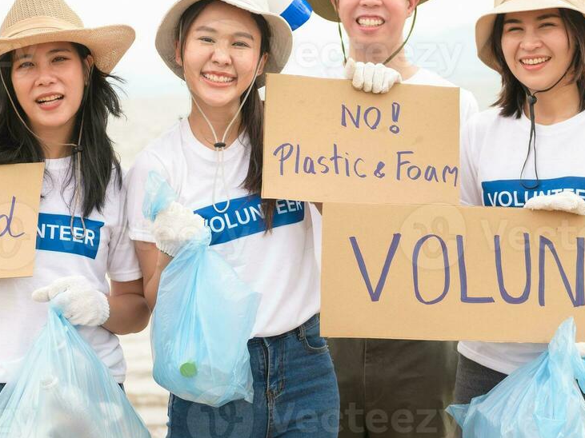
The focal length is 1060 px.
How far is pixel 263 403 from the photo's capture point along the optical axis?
2.55 metres

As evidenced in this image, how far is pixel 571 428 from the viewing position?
241cm

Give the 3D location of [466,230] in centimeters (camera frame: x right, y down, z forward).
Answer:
(44, 3, 268)

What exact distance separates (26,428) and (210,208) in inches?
26.8

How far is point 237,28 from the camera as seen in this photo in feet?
8.67

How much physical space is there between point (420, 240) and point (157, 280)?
0.67 metres

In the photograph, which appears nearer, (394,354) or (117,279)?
(117,279)

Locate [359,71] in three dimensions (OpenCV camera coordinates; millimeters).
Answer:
(173, -381, 2749)

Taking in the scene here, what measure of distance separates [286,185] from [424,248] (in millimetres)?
391

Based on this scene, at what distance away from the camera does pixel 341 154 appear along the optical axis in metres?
2.75

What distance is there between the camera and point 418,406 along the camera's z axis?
3.15 m

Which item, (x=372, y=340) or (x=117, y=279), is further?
(x=372, y=340)

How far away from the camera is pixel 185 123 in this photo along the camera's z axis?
2709 millimetres

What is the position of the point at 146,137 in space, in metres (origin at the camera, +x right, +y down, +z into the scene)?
(-4.55, -2.53, 33.03)

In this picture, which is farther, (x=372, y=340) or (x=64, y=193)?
(x=372, y=340)

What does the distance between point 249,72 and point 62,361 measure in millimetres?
858

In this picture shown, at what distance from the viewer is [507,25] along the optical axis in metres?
2.81

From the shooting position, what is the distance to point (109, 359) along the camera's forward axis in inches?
101

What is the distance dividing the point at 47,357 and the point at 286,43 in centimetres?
106

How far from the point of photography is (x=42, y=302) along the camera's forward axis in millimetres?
2531

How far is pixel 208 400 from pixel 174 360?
119 mm
